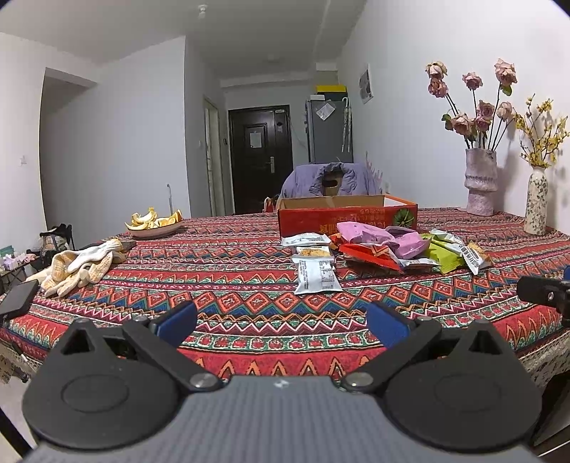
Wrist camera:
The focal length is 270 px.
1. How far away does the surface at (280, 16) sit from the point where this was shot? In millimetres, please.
Roughly 2188 millimetres from the viewpoint.
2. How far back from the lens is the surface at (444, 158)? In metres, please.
Somewhere near 1.180 metres.
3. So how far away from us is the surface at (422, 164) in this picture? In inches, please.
Around 56.5 inches.
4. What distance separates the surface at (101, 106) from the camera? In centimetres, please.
The surface at (101, 106) sits about 257.5 centimetres away.
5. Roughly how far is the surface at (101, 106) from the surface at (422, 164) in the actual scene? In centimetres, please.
Around 366.9 centimetres.
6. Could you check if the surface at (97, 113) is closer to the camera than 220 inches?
Yes.
